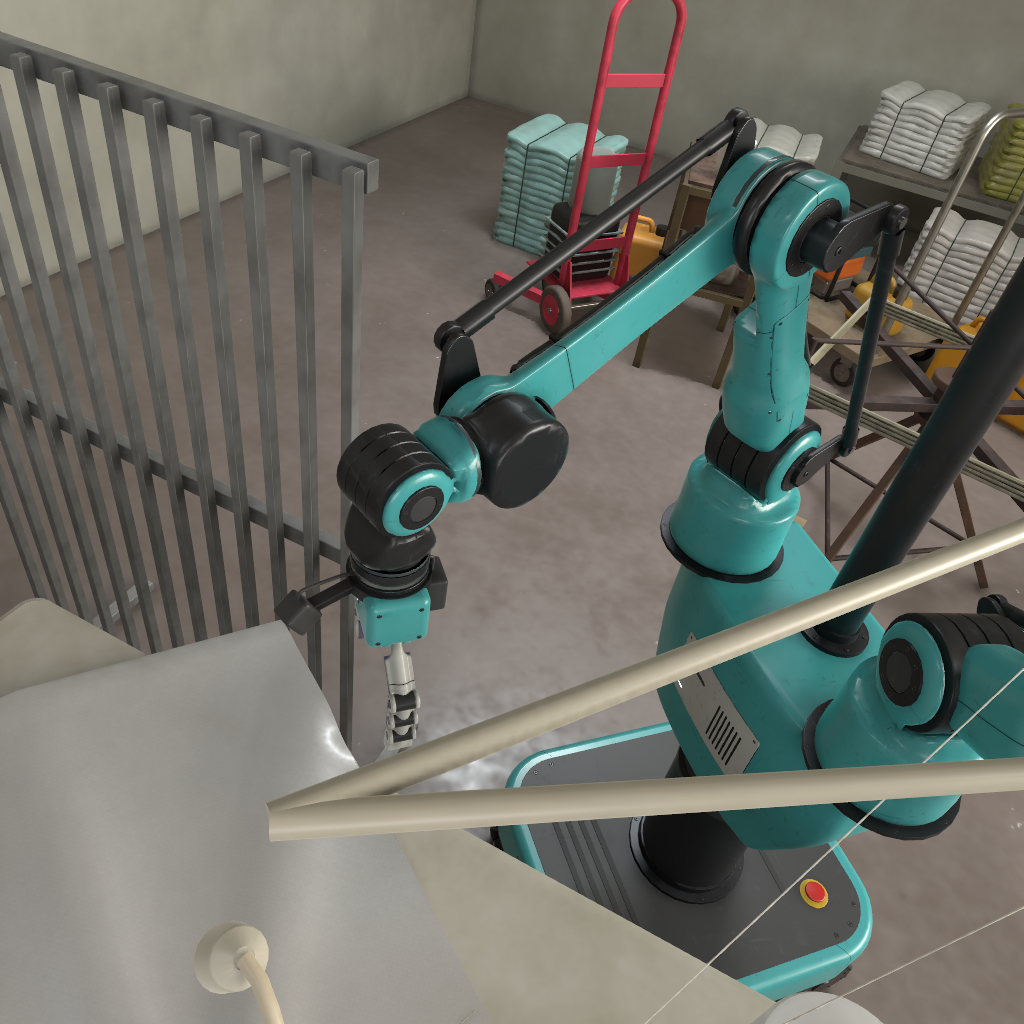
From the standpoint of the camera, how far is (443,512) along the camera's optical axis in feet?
7.546

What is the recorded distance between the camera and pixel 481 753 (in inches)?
7.82

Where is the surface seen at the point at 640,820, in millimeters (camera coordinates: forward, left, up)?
(1433, -220, -529)

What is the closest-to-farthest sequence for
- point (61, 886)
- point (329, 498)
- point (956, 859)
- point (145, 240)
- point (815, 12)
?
point (61, 886) < point (956, 859) < point (329, 498) < point (145, 240) < point (815, 12)

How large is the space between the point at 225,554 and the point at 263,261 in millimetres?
1313

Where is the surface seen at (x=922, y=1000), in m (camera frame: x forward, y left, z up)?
(1.518, -0.745, -0.887)

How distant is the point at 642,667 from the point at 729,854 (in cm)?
119.5

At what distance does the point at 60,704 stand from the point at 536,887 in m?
0.514

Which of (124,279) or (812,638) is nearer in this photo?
(812,638)

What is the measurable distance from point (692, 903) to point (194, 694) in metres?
0.884

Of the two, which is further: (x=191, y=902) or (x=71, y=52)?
(x=71, y=52)

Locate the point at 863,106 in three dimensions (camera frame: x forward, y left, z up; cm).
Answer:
(419.6, -176.4, 203.5)

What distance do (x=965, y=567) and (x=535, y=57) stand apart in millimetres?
3798

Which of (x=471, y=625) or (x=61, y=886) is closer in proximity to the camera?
(x=61, y=886)

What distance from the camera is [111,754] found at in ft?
2.733

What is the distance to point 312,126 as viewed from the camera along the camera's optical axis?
387.4 cm

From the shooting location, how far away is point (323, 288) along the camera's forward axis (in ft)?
10.213

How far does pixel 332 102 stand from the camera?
3937 mm

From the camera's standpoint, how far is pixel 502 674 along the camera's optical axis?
1.924 m

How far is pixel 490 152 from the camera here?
441.2cm

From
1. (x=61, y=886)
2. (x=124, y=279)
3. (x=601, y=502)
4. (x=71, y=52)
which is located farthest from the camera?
(x=124, y=279)

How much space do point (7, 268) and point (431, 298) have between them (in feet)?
7.087

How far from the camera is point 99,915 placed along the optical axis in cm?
72.0
